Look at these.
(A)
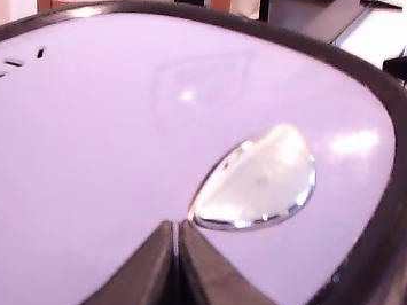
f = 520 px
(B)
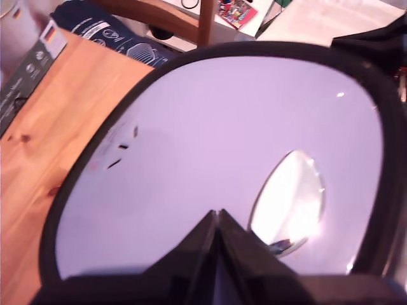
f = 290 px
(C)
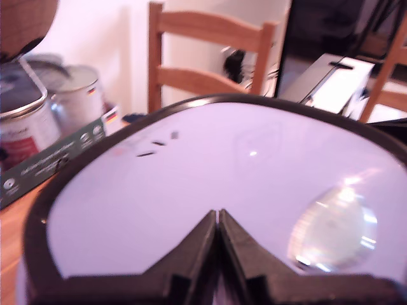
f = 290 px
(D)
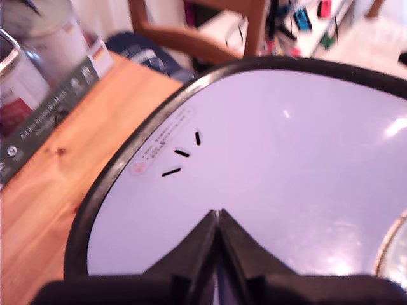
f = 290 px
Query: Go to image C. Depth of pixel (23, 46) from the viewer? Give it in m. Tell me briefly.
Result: Somewhere near 0.38 metres.
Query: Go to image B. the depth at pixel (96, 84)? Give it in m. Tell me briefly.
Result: Roughly 0.48 metres.
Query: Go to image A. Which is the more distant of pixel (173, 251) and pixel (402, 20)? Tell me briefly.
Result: Probably pixel (402, 20).
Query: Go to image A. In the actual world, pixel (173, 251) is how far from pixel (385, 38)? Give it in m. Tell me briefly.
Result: It's about 1.37 metres.
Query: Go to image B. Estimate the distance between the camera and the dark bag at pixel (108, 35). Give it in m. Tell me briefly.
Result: Approximately 0.62 metres.
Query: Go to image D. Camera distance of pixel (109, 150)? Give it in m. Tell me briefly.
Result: Roughly 0.43 metres.
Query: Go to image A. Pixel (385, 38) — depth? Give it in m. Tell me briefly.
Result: The camera is 1.37 metres from pixel (385, 38).
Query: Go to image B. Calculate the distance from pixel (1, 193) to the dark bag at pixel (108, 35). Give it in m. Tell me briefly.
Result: It's about 0.38 metres.
